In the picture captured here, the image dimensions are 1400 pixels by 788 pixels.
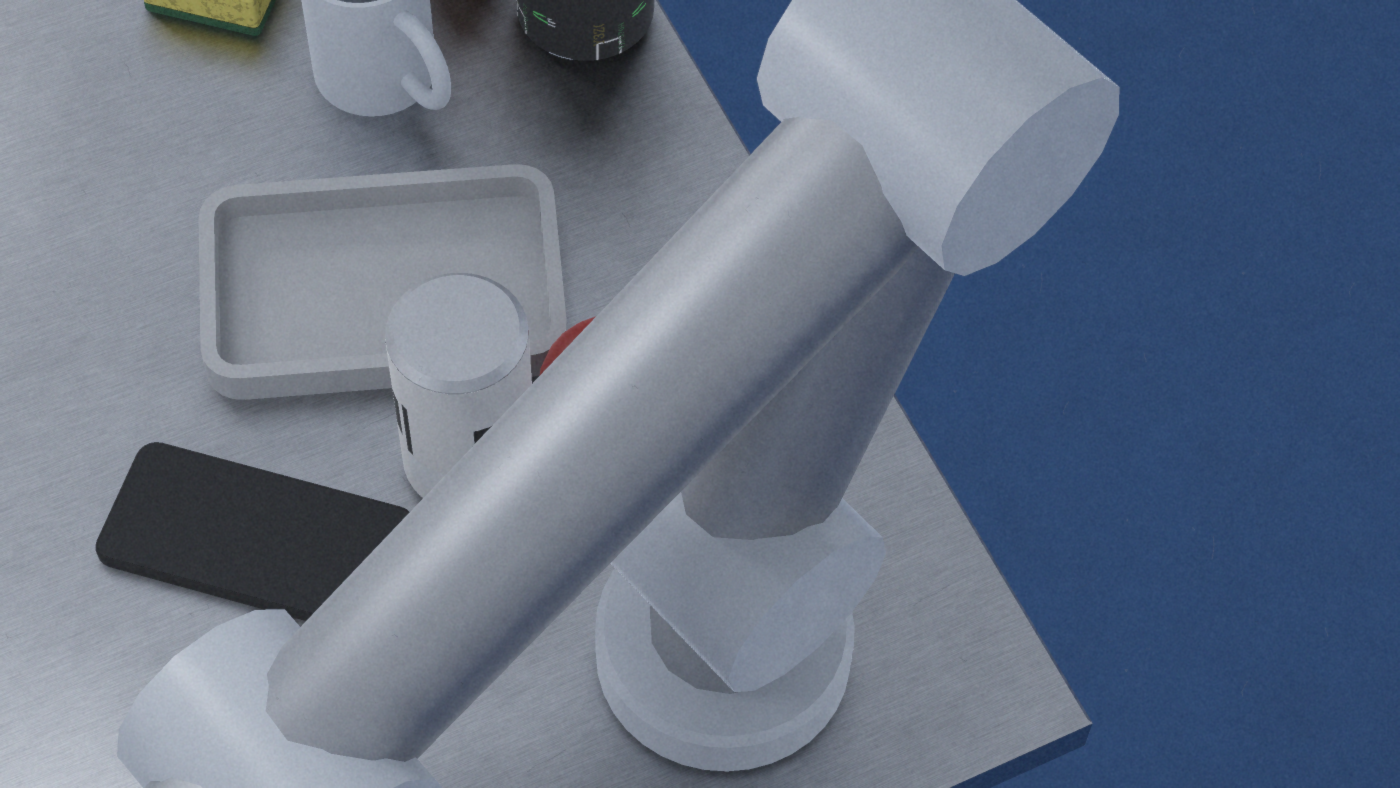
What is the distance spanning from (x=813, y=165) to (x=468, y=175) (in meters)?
0.443

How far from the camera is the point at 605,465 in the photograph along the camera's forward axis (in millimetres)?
1018

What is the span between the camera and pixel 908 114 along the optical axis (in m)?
0.962

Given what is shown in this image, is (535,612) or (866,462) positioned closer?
(535,612)

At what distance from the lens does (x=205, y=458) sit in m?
1.321

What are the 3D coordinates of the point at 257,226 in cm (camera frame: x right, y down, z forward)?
(-23.2, -8.8, 140.0)

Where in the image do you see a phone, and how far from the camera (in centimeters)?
[239, 530], 130.0 centimeters

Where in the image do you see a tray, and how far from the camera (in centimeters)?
(351, 261), 138.9 centimeters

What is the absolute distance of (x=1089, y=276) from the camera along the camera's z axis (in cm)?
252.2

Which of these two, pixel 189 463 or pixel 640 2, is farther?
pixel 640 2

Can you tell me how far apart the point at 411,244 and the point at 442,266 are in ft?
0.071

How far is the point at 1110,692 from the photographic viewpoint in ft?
7.543

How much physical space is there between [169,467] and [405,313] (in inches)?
6.64

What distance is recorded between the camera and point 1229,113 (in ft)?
8.615

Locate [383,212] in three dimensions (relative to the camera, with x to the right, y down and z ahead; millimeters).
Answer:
(-167, -95, 1406)

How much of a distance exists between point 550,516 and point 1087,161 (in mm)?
246

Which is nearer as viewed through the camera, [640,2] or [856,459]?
[856,459]

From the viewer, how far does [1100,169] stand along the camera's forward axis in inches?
101.85

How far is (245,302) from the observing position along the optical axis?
4.511 ft
